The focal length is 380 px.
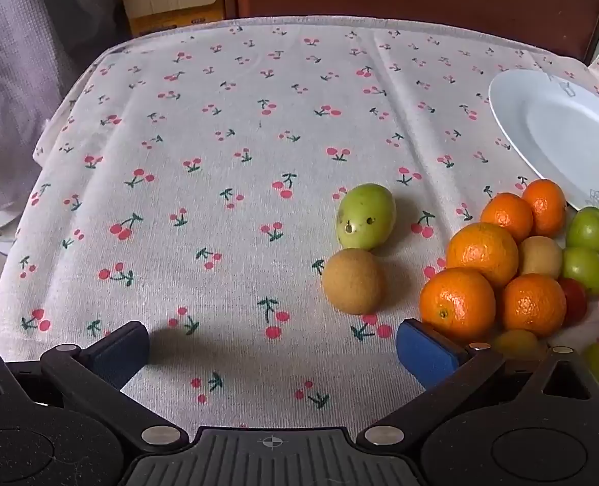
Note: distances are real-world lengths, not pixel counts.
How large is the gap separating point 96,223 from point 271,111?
0.135 metres

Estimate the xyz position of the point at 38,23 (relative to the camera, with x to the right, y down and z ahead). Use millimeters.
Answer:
(-286, -245, 296)

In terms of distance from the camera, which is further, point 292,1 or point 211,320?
point 292,1

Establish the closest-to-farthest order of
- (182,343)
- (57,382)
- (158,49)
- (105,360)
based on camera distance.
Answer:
(57,382) → (105,360) → (182,343) → (158,49)

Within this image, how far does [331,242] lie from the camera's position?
183 millimetres

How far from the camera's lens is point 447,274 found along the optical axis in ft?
0.476

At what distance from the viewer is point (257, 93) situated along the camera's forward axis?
0.846 feet

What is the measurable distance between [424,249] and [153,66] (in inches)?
10.22

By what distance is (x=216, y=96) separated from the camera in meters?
0.255

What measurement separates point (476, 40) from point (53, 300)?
43.5 cm

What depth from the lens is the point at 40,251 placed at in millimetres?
167

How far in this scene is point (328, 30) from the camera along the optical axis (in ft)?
1.046

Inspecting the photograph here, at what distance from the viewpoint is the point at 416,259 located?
0.179 meters

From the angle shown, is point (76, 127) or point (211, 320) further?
point (76, 127)

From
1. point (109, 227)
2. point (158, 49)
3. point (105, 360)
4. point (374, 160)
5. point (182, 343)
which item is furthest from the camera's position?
point (158, 49)

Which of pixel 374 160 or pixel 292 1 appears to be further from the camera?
pixel 292 1

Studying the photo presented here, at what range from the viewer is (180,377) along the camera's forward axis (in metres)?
0.139

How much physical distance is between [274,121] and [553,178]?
18.8 centimetres

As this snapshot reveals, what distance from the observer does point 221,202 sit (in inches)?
7.66

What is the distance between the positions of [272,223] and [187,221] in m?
0.043

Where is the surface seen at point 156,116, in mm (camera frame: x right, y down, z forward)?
(-98, -87, 238)

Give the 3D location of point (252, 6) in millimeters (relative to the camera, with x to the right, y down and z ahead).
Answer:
(-41, -220, 302)

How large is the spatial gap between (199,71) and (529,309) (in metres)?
0.278
